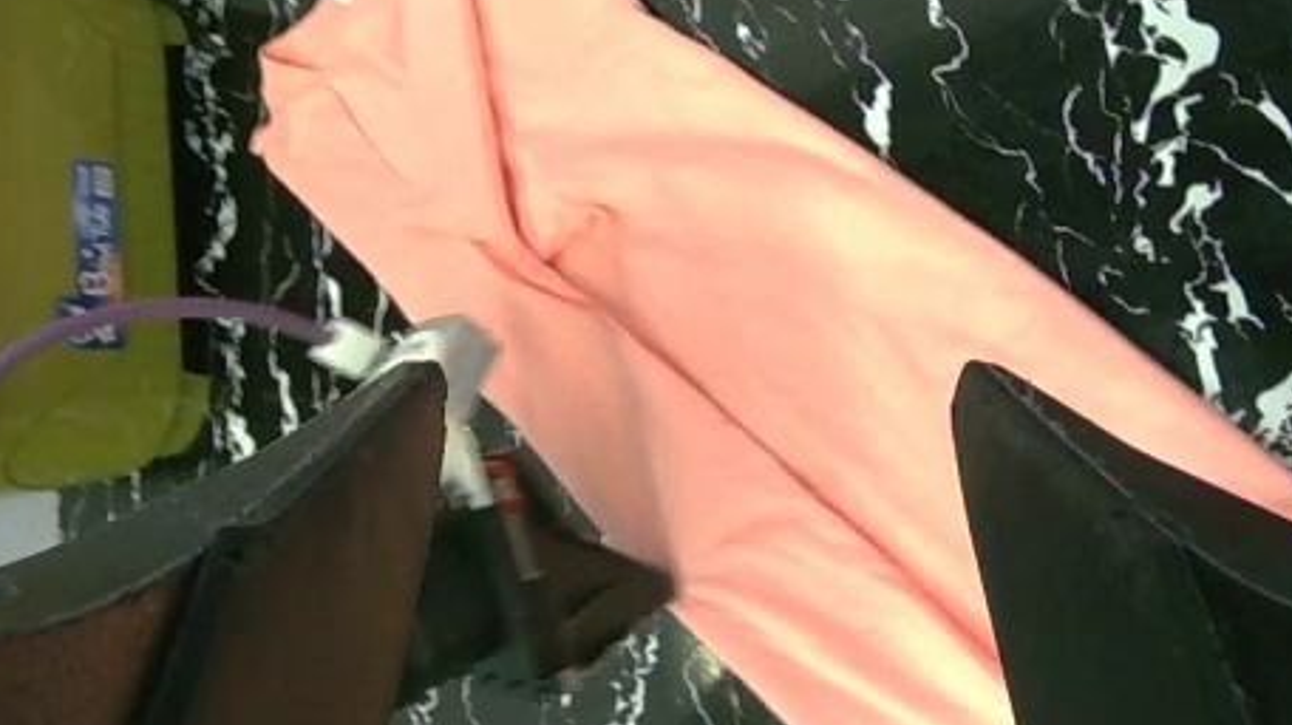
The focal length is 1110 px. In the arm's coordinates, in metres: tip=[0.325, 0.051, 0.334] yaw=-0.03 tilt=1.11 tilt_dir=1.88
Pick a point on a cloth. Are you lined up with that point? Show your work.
Cloth: at (738, 318)
Where the gripper would land, going straight down: (1179, 386)
Offset right in the image ≈ -0.190 m
Offset up in the image ≈ 0.033 m
Image right, in the arm's axes = (cos(yaw), sin(yaw)) = (cos(-0.03), sin(-0.03)) = (1.000, -0.030)
Image up, in the arm's axes = (-sin(yaw), cos(yaw)) = (0.030, 1.000)
Move = offset right · image right + offset up · image up = -0.190 · (1.000, -0.030) + 0.033 · (0.030, 1.000) = (-0.189, 0.039) m
New position = tip + move = (0.325, 0.051) + (-0.189, 0.039) = (0.136, 0.090) m
Distance to move = √((-0.189)² + 0.039²) = 0.193 m
Lined up (within 0.02 m)? 0.193 ≥ 0.02, so no
